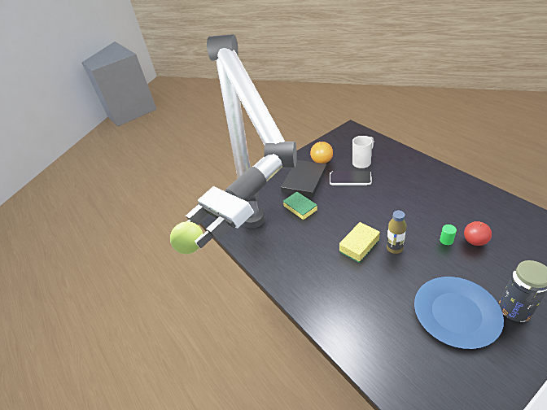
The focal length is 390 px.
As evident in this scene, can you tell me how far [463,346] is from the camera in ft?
2.849

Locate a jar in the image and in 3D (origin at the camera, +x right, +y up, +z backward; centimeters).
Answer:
(525, 290), at (54.1, -18.4, -83.1)

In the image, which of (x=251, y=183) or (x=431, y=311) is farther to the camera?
(x=431, y=311)

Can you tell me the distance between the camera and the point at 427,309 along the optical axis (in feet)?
3.122

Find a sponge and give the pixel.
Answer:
(299, 205)

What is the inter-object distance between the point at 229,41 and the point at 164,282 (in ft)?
5.509

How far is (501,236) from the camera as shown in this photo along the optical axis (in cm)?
109.5

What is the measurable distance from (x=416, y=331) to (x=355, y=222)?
1.269ft

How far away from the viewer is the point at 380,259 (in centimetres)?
109.2

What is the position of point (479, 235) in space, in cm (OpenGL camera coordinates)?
(55.5, -8.2, -104.2)

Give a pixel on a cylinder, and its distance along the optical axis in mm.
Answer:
(448, 234), 1069 mm

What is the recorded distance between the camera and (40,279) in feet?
7.946

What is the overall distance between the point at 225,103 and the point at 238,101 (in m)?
0.037

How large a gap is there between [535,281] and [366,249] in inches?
15.76

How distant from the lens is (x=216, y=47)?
0.934 metres

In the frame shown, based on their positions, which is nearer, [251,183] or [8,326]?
[251,183]

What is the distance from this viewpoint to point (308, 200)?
1.274m

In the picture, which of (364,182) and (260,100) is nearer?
(260,100)

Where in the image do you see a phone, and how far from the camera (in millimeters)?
[351,177], 1354 millimeters

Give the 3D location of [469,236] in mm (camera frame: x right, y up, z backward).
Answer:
(537, -85, -1060)

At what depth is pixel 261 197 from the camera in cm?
135.4
